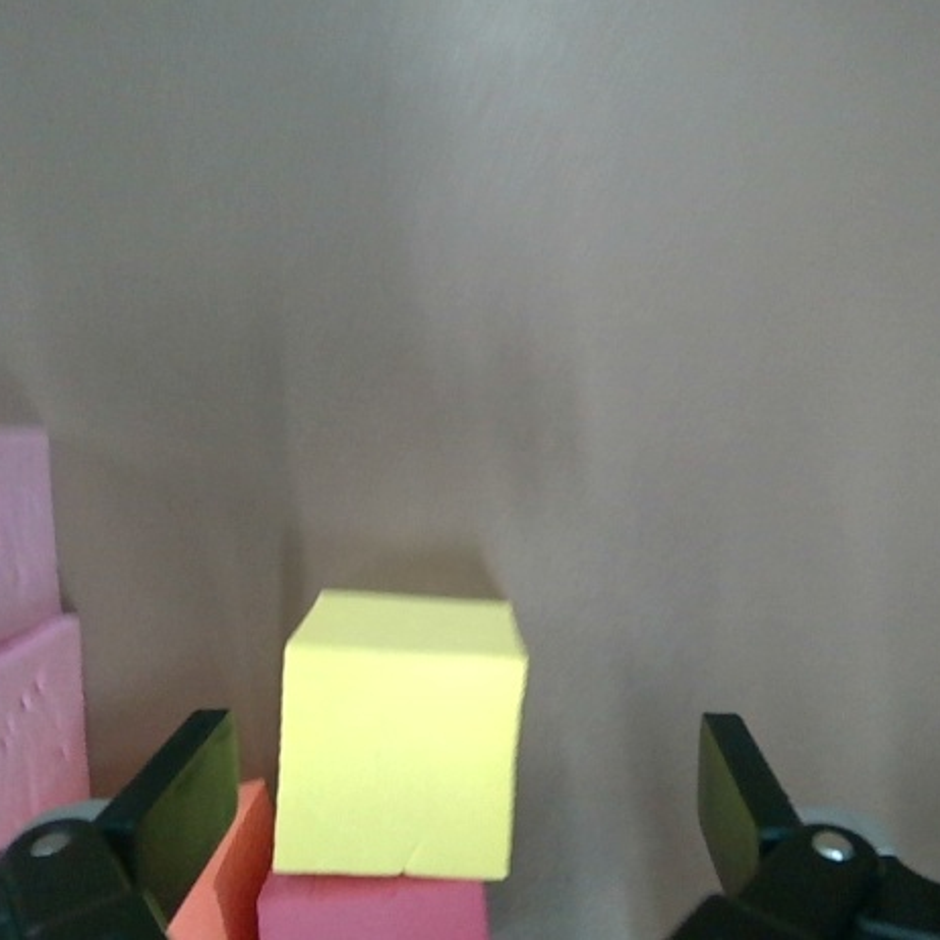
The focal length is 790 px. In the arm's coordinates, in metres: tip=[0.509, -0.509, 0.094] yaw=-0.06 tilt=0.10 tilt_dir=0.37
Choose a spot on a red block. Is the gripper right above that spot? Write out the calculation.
Red block: at (300, 908)
Spot straight below the gripper: (464, 713)
Offset right in the picture ~ -0.041 m
Offset up in the picture ~ -0.047 m
Picture right, in the arm's axes = (cos(yaw), sin(yaw)) = (cos(-0.06), sin(-0.06)) = (0.998, -0.060)
Picture up, in the arm's axes = (-sin(yaw), cos(yaw)) = (0.060, 0.998)
Move = offset right * picture right + offset up * picture up = -0.041 * (0.998, -0.060) + (-0.047) * (0.060, 0.998) = (-0.044, -0.044) m
Target = tip + move = (0.509, -0.509) + (-0.044, -0.044) = (0.465, -0.553) m
Distance to move = sqrt((-0.044)**2 + (-0.044)**2) = 0.062 m
Lined up (within 0.02 m)? 0.062 >= 0.02, so no
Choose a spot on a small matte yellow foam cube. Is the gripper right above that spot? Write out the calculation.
Small matte yellow foam cube: at (403, 686)
Spot straight below the gripper: (464, 713)
Offset right in the picture ~ -0.015 m
Offset up in the picture ~ 0.008 m
Picture right, in the arm's axes = (cos(yaw), sin(yaw)) = (cos(-0.06), sin(-0.06)) = (0.998, -0.060)
Picture up, in the arm's axes = (-sin(yaw), cos(yaw)) = (0.060, 0.998)
Move = offset right * picture right + offset up * picture up = -0.015 * (0.998, -0.060) + 0.008 * (0.060, 0.998) = (-0.014, 0.009) m
Target = tip + move = (0.509, -0.509) + (-0.014, 0.009) = (0.495, -0.500) m
Distance to move = sqrt((-0.014)**2 + 0.009**2) = 0.017 m
Lined up (within 0.02 m)? 0.017 < 0.02, so yes
